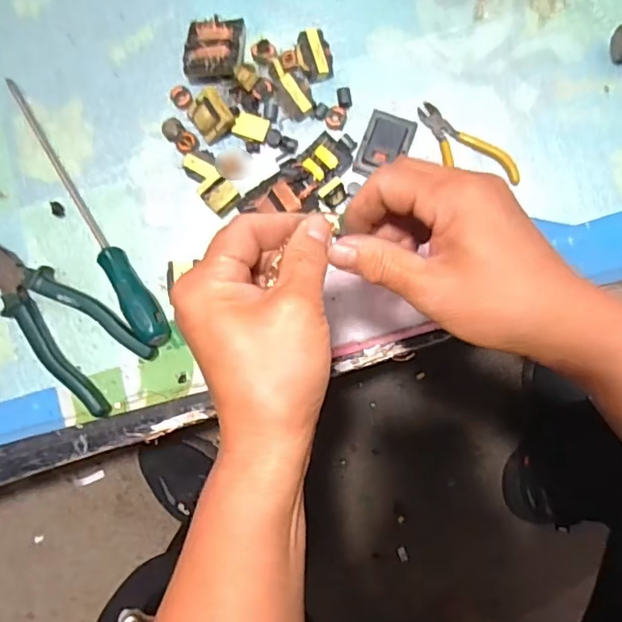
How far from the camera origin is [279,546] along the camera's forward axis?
246 millimetres

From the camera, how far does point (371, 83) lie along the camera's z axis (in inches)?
19.52

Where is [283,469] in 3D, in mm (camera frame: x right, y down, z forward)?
(-12, 69, 238)

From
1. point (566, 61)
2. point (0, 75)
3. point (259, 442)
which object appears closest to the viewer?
point (259, 442)

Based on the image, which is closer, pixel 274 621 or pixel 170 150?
pixel 274 621

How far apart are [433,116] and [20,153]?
15.11 inches

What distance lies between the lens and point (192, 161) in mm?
489

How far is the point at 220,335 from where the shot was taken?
23.9cm

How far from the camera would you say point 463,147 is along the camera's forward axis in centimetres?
47.5

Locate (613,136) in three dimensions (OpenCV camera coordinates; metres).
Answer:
(0.259, -0.150, 0.468)

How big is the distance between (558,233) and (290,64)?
0.280 meters

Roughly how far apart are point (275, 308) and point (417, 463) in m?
0.585

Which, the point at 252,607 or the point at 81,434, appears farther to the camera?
the point at 81,434

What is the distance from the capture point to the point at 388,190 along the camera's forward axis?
0.874 ft

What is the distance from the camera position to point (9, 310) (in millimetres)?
487

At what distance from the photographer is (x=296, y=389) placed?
0.237 meters

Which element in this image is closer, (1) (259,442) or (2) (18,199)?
(1) (259,442)

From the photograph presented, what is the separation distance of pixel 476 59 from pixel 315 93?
0.476 ft

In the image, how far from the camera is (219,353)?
23.9cm

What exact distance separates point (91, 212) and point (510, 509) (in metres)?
0.628

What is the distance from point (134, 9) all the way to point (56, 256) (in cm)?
24.5

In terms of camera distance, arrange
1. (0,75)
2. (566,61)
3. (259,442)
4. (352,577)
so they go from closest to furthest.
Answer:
(259,442) → (566,61) → (0,75) → (352,577)

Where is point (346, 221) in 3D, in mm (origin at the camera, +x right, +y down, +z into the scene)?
(18, -46, 282)
